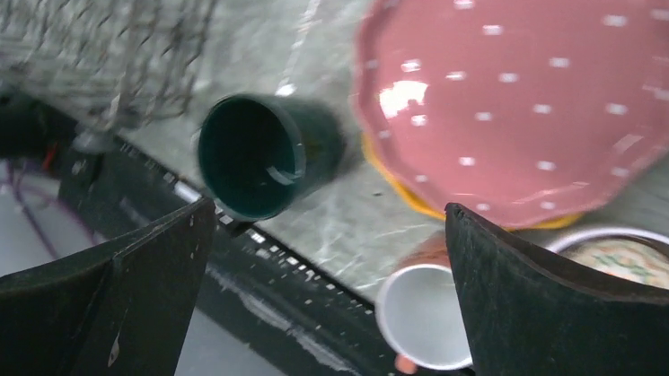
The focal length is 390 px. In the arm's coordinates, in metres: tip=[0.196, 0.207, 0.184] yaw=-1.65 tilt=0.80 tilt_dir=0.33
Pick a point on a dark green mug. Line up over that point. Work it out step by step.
Dark green mug: pixel (270, 142)
Where the gripper would land: (414, 155)
Error right in the image ≈ -0.125 m
Error up in the image ≈ 0.004 m
Image right, in the arm's axes = (cos(yaw), sin(yaw)) = (cos(-1.65), sin(-1.65)) = (-0.079, -0.997)
Image up, in the arm's axes = (-sin(yaw), cos(yaw)) = (0.997, -0.079)
Move = error right × image right + error up × image up = -0.125 × (-0.079, -0.997) + 0.004 × (0.997, -0.079) = (0.014, 0.124) m
Target = tip + move = (0.196, 0.207) + (0.014, 0.124) = (0.210, 0.331) m
Length of the move = √(0.014² + 0.124²) = 0.125 m
Already lined up (within 0.02 m)? 0.125 ≥ 0.02, so no
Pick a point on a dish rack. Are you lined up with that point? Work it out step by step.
Dish rack: pixel (85, 16)
Where the gripper would land: (414, 155)
Error right in the image ≈ -0.356 m
Error up in the image ≈ 0.128 m
Image right, in the arm's axes = (cos(yaw), sin(yaw)) = (cos(-1.65), sin(-1.65)) = (-0.079, -0.997)
Image up, in the arm's axes = (-sin(yaw), cos(yaw)) = (0.997, -0.079)
Move = error right × image right + error up × image up = -0.356 × (-0.079, -0.997) + 0.128 × (0.997, -0.079) = (0.156, 0.345) m
Target = tip + move = (0.196, 0.207) + (0.156, 0.345) = (0.352, 0.552) m
Length of the move = √(0.156² + 0.345²) = 0.379 m
Lined up (within 0.02 m)? 0.379 ≥ 0.02, so no
